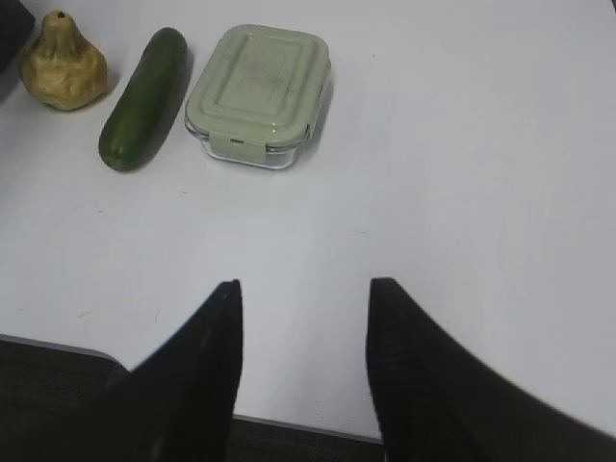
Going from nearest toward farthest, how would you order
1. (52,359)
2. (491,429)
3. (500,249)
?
(491,429), (52,359), (500,249)

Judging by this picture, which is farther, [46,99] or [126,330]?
[46,99]

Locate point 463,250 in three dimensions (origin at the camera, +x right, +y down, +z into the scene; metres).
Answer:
(0.126, 0.031, 0.390)

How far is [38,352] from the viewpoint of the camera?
32.8 centimetres

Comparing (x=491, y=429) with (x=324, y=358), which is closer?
(x=491, y=429)

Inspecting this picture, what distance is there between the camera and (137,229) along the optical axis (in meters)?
0.39

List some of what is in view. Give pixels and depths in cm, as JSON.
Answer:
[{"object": "pear", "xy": [63, 67], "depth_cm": 41.5}]

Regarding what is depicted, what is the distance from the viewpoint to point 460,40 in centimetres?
54.2

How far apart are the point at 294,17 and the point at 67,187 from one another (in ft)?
1.03

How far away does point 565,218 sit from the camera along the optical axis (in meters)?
0.41

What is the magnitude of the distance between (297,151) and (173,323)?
170mm

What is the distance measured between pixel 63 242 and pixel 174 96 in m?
0.17

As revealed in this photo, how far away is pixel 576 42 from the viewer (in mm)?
550

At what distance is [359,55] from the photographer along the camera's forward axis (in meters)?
0.52

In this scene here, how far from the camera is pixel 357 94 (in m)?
0.49

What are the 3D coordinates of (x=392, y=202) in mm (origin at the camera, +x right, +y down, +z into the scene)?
(72, -9, 414)

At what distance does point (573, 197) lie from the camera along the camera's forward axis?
426 millimetres

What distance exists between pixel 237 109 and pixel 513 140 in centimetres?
26.8
